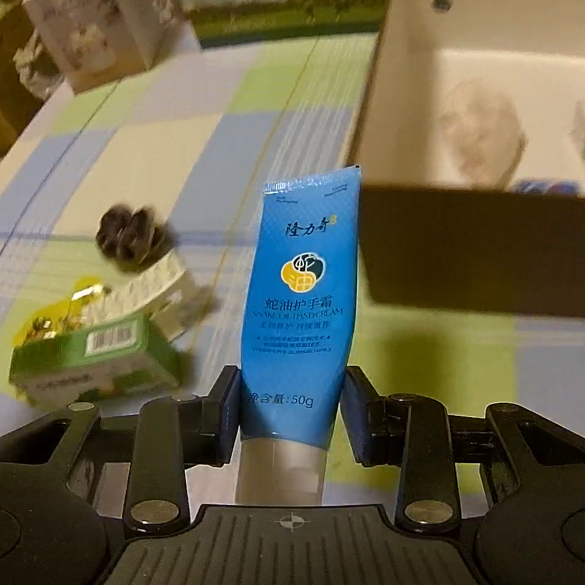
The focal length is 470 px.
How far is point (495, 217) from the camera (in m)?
0.215
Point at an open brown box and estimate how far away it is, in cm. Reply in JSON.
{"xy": [542, 251], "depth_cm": 22.6}
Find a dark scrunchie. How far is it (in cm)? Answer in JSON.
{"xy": [130, 230], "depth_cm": 37.4}
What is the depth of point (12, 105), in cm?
108.7
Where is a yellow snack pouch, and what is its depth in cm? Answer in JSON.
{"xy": [62, 314], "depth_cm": 36.6}
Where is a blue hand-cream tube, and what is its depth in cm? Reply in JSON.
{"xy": [302, 314], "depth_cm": 13.4}
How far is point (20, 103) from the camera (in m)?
1.122
